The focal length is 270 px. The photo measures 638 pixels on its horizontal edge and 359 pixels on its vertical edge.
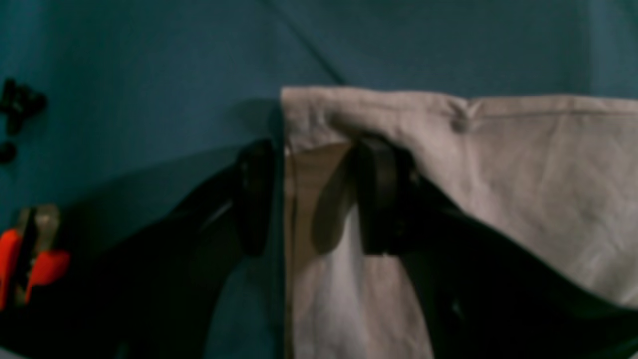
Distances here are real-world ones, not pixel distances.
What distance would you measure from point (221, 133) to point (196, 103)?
0.59 inches

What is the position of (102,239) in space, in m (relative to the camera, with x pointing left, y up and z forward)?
(0.095, -0.024, 0.115)

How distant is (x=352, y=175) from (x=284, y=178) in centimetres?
2.7

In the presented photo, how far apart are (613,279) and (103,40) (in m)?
0.233

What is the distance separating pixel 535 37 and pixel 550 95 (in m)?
0.024

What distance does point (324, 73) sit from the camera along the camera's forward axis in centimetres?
10.8

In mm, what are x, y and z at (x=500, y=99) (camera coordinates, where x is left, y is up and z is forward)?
(-71, 33, 109)

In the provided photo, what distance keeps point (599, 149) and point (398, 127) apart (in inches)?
3.48

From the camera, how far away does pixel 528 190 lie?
111 millimetres

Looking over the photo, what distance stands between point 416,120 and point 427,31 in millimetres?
36

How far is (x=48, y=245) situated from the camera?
0.109m

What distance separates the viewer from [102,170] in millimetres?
111

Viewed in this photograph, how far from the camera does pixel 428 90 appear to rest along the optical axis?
0.109m

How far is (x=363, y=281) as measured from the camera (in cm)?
11.1

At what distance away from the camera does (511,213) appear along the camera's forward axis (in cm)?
11.1

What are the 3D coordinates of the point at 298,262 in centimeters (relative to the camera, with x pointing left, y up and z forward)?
(1.0, -3.2, 10.9)

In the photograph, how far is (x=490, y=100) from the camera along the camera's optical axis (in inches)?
4.27

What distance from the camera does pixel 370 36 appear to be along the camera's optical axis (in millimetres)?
106
